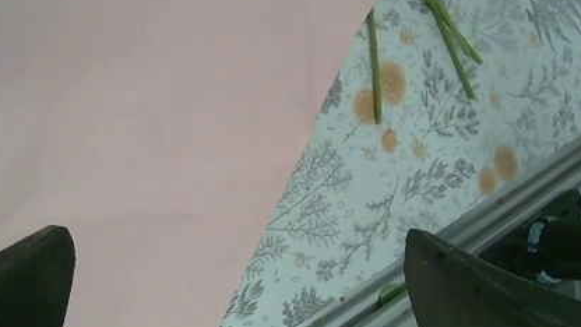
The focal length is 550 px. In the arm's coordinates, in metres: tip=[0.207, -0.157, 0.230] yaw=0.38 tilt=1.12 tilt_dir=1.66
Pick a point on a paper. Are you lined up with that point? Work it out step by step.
Paper: at (118, 18)
Going straight down, the gripper lands at: (59, 254)
Gap right in the image ≈ 0.028 m
Gap up in the image ≈ 0.158 m
Image right, in the arm's axes = (cos(yaw), sin(yaw)) = (cos(0.38), sin(0.38)) = (0.929, 0.371)
Image up, in the arm's axes = (-sin(yaw), cos(yaw)) = (-0.371, 0.929)
Move = gap right × image right + gap up × image up = 0.028 × (0.929, 0.371) + 0.158 × (-0.371, 0.929) = (-0.033, 0.157) m
Goal = tip + move = (0.207, -0.157) + (-0.033, 0.157) = (0.174, 0.000) m
Distance to move = √((-0.033)² + 0.157²) = 0.160 m
Lined up (within 0.02 m)? 0.160 ≥ 0.02, so no
